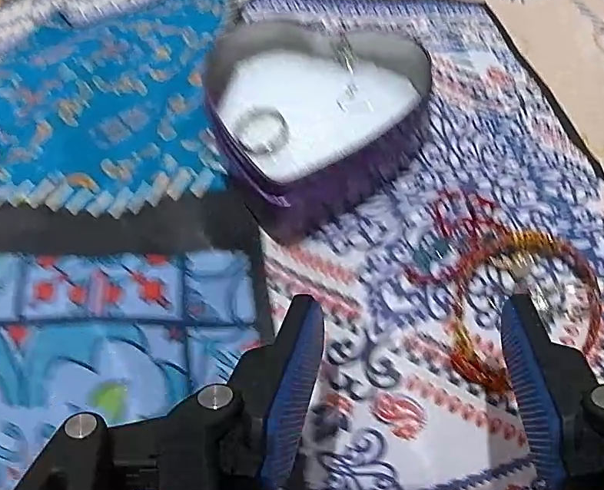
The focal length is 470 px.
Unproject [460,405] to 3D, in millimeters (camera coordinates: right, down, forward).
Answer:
(49, 53, 141)

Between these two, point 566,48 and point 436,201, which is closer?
point 436,201

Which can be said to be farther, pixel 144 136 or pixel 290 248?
pixel 144 136

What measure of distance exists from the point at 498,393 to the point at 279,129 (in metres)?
0.130

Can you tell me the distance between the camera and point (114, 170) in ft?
0.694

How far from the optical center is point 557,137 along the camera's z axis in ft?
0.704

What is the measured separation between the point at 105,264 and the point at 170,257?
0.027 metres

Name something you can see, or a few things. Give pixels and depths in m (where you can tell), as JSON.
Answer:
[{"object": "red-gold bangle", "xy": [536, 301]}, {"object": "purple heart-shaped tin", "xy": [329, 178], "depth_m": 0.169}, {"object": "silver chain", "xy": [348, 78]}, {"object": "ring", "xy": [261, 130]}]

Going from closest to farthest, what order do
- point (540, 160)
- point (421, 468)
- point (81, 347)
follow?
point (421, 468), point (81, 347), point (540, 160)

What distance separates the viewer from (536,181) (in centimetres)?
19.0

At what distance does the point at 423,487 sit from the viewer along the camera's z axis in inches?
5.07

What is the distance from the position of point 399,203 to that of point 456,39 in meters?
0.138

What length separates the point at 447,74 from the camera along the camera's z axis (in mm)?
243

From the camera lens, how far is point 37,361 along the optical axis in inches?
5.88

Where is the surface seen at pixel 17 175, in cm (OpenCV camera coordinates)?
(-14.0, -2.7, 19.6)

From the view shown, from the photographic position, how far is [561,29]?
0.279 metres

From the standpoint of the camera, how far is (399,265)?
173 millimetres

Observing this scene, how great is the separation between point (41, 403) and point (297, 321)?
107 mm
